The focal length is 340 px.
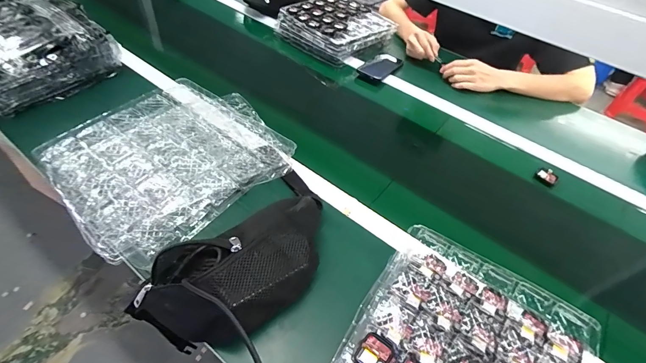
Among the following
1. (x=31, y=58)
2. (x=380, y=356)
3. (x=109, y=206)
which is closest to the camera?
(x=380, y=356)

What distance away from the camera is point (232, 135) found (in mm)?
642

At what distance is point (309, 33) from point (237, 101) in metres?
0.349

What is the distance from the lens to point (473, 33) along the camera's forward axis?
114.5 centimetres

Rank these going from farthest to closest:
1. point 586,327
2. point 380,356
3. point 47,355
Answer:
point 47,355 → point 586,327 → point 380,356

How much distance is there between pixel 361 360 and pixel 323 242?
0.747 ft

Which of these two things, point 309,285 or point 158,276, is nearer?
point 158,276

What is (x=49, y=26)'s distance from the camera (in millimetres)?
676

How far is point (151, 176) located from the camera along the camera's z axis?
0.556 m

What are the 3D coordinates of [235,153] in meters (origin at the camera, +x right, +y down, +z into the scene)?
(-0.160, -0.051, 0.609)

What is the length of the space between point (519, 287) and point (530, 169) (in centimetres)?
39.0

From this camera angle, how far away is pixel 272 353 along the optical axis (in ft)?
1.491

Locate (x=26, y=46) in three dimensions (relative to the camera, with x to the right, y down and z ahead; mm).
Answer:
(-549, -251, 621)

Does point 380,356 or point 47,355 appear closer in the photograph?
point 380,356

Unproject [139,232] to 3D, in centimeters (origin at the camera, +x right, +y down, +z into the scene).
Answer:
(-27.4, 7.6, 50.0)

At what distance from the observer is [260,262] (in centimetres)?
43.5

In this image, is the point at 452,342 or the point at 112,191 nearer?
the point at 452,342

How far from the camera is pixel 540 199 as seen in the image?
0.975 meters

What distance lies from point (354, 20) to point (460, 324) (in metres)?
0.890

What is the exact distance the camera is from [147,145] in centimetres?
60.2

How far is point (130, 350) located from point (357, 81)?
1.067 m

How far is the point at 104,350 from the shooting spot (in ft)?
3.368

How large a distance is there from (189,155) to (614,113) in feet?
8.778
